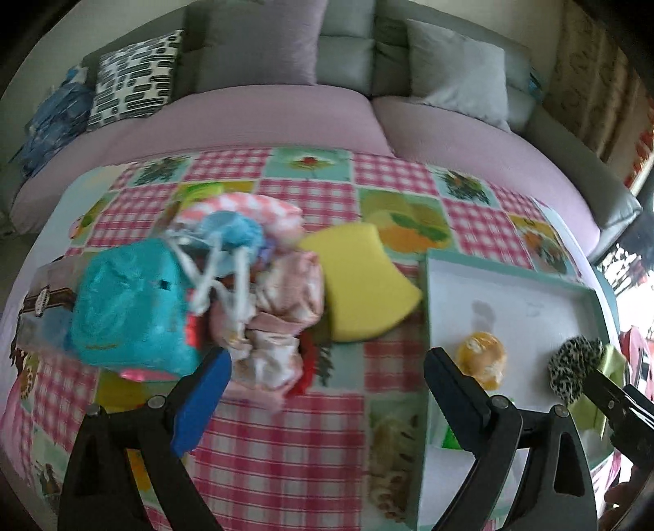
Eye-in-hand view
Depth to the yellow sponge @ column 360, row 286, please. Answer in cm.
18.6 centimeters from the camera.
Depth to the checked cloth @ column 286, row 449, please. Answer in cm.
14.6 centimeters from the camera.
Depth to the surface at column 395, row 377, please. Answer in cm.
18.0 centimeters from the camera.
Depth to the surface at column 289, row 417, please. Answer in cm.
15.9 centimeters from the camera.
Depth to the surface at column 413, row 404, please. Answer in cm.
16.8 centimeters from the camera.
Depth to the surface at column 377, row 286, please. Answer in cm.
18.8 centimeters from the camera.
